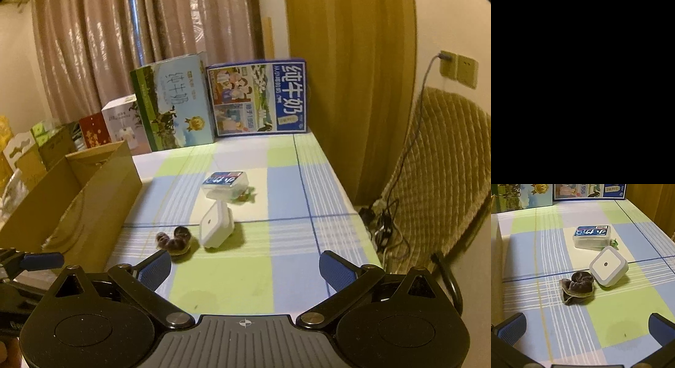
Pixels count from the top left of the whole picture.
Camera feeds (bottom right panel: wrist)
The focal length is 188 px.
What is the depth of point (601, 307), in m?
0.323
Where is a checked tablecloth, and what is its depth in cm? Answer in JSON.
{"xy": [638, 310], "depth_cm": 32.1}
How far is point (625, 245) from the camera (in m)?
0.471
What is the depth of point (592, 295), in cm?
34.3
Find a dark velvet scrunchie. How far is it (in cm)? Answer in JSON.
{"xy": [577, 286], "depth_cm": 30.5}
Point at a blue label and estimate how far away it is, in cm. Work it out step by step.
Location: (593, 235)
Endpoints: (575, 231), (607, 230)
Size in pixels = √((607 - 575)² + (231 - 230)²) = 32 px
Actual size ≈ 7.7 cm
Distance from the camera = focal length × actual size / size in pixels = 188 × 7.7 / 32 = 45.2 cm
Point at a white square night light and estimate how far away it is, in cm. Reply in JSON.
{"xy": [609, 267], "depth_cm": 34.7}
